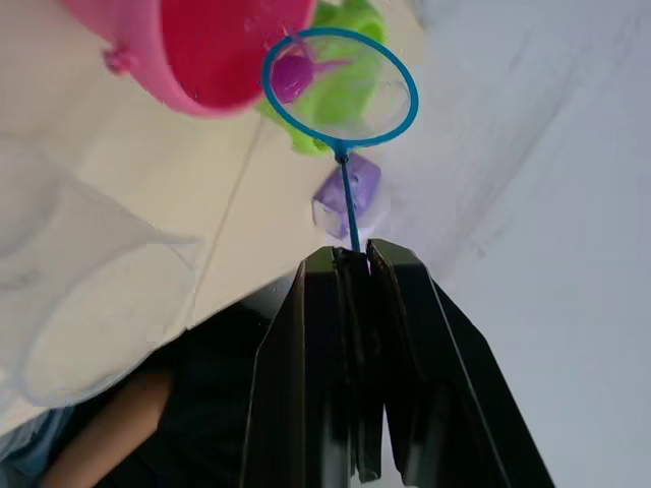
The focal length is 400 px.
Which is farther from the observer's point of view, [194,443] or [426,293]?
[194,443]

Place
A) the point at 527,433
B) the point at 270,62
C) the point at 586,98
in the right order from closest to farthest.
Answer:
the point at 527,433
the point at 270,62
the point at 586,98

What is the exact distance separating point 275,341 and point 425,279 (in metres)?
0.028

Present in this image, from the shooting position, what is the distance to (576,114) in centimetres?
65.9

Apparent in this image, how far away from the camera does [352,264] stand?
81mm

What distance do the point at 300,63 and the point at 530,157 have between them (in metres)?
0.643

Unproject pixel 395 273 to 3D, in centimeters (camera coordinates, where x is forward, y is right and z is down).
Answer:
(7.1, 1.2, 0.6)

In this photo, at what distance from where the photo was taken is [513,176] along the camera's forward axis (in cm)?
72.1

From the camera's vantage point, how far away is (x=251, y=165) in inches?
17.67

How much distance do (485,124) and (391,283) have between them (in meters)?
0.737

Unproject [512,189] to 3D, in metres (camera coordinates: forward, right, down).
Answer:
(0.727, 0.343, -0.095)

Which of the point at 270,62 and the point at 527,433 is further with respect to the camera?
the point at 270,62

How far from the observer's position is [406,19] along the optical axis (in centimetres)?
61.2

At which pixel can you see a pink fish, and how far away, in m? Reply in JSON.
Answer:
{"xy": [294, 74], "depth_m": 0.185}

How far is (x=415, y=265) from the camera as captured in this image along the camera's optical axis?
0.073m

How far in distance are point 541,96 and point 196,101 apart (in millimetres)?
673

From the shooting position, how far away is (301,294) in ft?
0.227

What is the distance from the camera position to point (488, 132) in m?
0.718
